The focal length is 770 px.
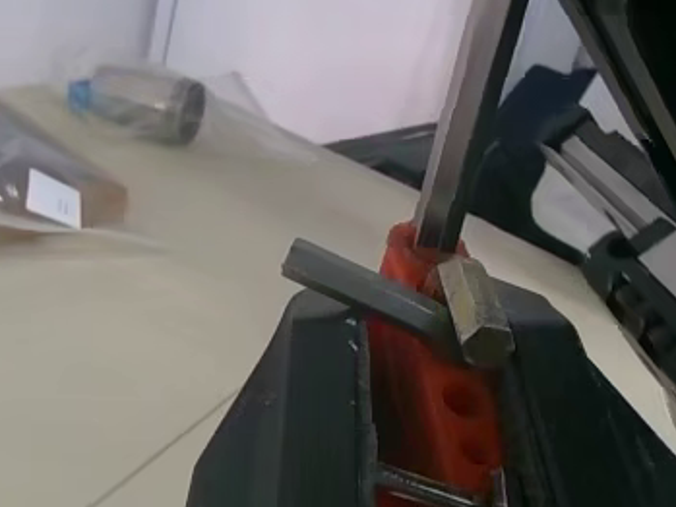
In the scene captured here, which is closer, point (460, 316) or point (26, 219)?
point (460, 316)

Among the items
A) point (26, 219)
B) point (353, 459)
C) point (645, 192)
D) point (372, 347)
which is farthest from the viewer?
point (26, 219)

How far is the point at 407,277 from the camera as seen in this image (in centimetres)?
9.1

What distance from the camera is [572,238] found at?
71.5cm

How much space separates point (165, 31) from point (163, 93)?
0.426 meters

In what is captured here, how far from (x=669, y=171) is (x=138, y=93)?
2.060 feet

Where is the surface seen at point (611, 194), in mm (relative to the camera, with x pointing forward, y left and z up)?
(117, -42, 9)

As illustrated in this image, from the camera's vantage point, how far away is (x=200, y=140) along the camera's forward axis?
2.338ft

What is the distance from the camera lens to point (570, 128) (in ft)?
0.410

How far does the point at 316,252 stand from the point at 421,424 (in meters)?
0.021

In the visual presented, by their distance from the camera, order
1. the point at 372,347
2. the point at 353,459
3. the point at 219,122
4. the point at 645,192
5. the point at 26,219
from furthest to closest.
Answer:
the point at 219,122 > the point at 26,219 > the point at 645,192 > the point at 372,347 > the point at 353,459

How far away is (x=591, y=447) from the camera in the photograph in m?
0.065

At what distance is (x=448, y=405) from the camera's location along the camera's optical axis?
77 millimetres

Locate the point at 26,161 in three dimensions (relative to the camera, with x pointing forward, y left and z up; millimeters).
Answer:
(468, 192, 57)

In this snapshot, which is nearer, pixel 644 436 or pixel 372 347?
pixel 644 436

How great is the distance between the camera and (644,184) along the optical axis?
0.367 feet

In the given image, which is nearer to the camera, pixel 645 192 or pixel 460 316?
pixel 460 316

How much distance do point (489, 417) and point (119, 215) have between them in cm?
48.2

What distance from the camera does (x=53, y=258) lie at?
1.542 ft

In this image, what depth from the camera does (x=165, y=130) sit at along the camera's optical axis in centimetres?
67.0

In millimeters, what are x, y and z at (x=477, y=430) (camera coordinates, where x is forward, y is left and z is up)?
(74, -13, -17)
